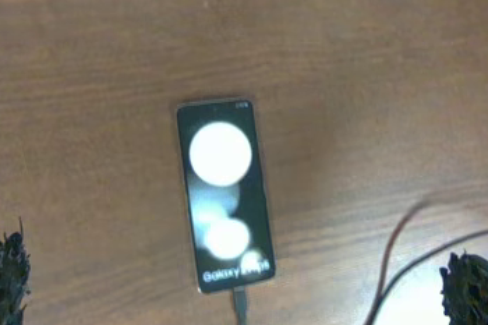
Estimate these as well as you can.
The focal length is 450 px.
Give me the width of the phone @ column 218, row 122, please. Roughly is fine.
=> 7 cm
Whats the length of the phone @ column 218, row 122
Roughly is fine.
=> 16 cm
